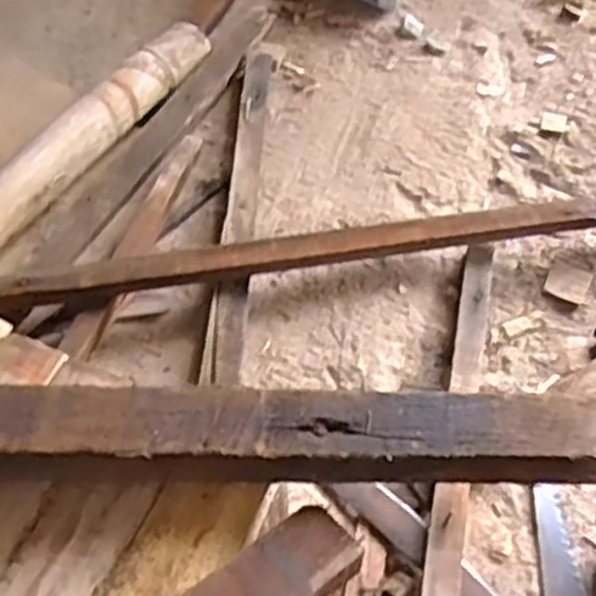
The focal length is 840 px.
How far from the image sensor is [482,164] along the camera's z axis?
3.352ft

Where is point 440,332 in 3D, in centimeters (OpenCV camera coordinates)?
(15.1, 3.7, 88.2)

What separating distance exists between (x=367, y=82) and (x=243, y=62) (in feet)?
0.536

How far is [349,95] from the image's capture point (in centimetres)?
108.6

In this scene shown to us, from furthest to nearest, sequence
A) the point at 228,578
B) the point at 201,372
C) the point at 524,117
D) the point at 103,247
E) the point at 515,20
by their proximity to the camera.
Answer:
the point at 515,20 → the point at 524,117 → the point at 103,247 → the point at 201,372 → the point at 228,578

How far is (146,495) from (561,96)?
0.959m

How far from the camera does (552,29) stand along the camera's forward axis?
3.930ft

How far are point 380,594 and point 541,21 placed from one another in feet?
2.866

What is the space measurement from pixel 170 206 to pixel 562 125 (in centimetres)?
51.8

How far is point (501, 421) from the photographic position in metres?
0.322

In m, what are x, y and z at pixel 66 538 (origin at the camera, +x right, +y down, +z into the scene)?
(-0.084, 0.088, 0.321)

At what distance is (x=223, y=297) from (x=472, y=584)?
0.361 m

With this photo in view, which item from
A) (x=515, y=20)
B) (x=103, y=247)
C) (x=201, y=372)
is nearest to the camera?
(x=201, y=372)

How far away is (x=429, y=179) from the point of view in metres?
0.991

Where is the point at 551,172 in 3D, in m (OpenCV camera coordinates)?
(0.320, -0.159, 1.036)

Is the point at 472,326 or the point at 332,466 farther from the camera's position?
the point at 472,326

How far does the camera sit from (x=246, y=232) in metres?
0.924

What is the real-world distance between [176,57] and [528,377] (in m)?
0.578

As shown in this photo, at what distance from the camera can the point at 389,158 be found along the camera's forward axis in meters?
1.009

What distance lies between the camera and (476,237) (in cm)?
89.5

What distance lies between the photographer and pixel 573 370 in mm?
854

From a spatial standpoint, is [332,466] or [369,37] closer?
[332,466]

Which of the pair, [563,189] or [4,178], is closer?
[4,178]
